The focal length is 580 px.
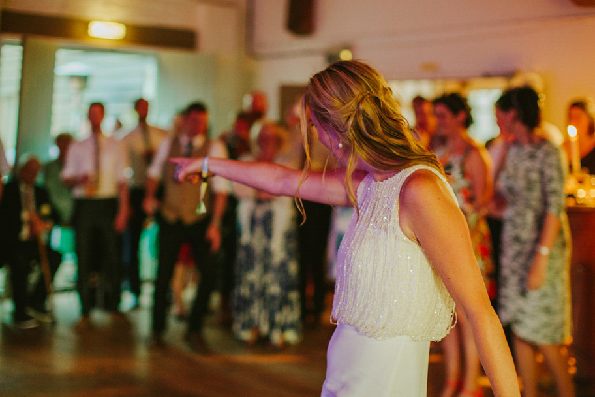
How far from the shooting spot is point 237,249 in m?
4.26

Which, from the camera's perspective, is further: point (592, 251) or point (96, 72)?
point (96, 72)

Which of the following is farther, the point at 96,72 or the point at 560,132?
the point at 96,72

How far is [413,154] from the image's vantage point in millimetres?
1319

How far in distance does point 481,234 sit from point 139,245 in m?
3.33

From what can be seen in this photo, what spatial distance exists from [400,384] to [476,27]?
16.7ft

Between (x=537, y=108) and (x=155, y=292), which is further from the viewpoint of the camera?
(x=155, y=292)

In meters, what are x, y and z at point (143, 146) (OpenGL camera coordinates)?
(-1.44, 0.48, -5.39)

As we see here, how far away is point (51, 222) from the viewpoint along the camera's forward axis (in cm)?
503

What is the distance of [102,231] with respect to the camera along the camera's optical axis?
15.7 ft

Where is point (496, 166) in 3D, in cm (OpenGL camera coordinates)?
(158, 26, -459)

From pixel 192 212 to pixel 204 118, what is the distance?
0.68m

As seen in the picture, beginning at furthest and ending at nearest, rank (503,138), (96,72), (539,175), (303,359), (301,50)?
(96,72) → (301,50) → (503,138) → (303,359) → (539,175)

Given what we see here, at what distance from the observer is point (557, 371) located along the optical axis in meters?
2.56

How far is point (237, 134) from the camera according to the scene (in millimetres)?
5114

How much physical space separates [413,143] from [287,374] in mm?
2531

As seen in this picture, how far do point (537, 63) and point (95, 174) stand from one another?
4.06 meters

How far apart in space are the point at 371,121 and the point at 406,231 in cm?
26

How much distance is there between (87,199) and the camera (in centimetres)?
471

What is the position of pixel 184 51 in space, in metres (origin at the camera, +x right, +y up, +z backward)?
(-1.31, 1.71, -6.74)

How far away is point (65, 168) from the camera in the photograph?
186 inches

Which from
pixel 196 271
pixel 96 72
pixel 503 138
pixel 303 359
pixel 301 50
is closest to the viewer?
pixel 303 359

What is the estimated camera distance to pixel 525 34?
5.37 m
